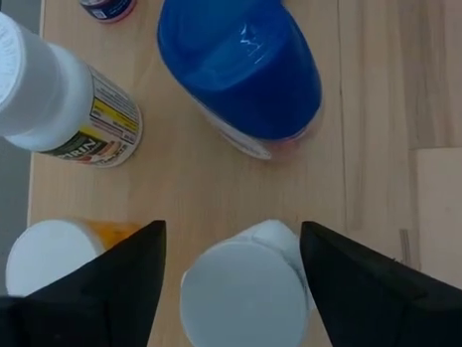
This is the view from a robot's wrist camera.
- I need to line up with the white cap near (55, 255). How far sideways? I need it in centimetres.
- Roughly 7.3 centimetres left for the white cap near (55, 255).
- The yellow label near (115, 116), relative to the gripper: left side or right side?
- left
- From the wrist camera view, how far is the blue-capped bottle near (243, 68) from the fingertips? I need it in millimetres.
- That's about 54 millimetres.
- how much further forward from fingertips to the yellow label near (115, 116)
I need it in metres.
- Roughly 0.074 metres ahead of the tips.
